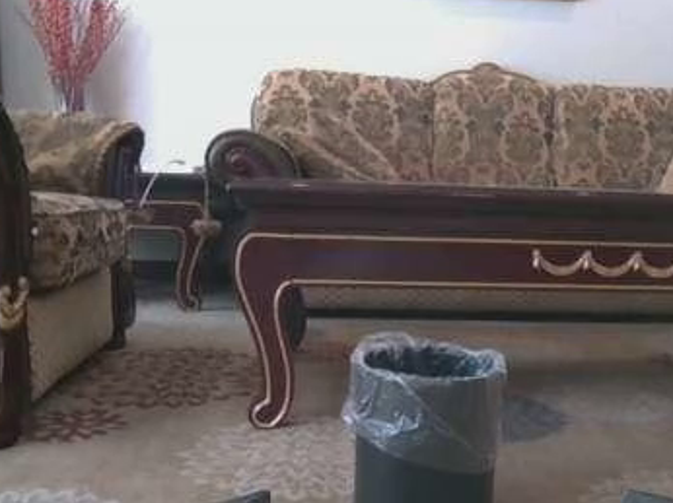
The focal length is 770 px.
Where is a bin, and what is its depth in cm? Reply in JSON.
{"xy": [426, 439], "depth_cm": 107.0}
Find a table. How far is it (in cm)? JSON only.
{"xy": [617, 226], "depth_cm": 160.5}
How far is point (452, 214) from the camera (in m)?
1.562
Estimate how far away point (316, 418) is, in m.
1.695
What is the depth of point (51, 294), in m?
1.674
